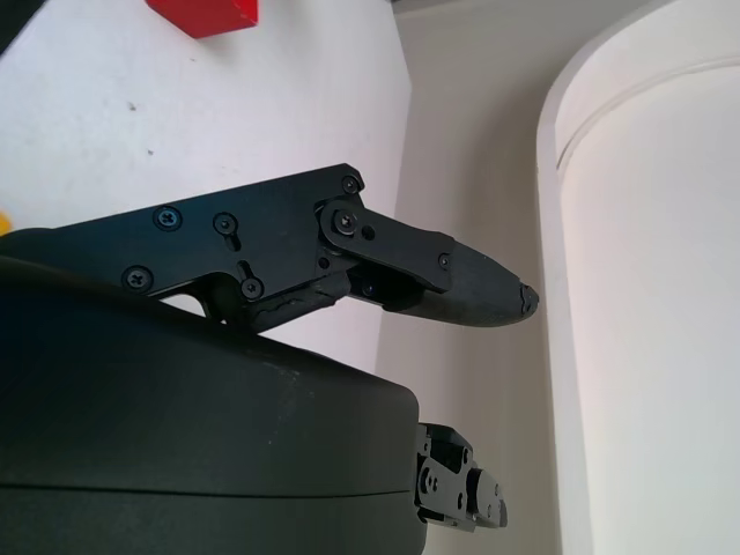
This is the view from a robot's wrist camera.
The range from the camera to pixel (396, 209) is 88 centimeters.
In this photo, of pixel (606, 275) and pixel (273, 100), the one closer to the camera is pixel (273, 100).
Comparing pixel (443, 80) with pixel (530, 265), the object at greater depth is pixel (443, 80).
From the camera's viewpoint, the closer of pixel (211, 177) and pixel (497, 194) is pixel (211, 177).
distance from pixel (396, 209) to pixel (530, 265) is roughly 27 centimeters
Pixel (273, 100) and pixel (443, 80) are 70 centimeters apart.
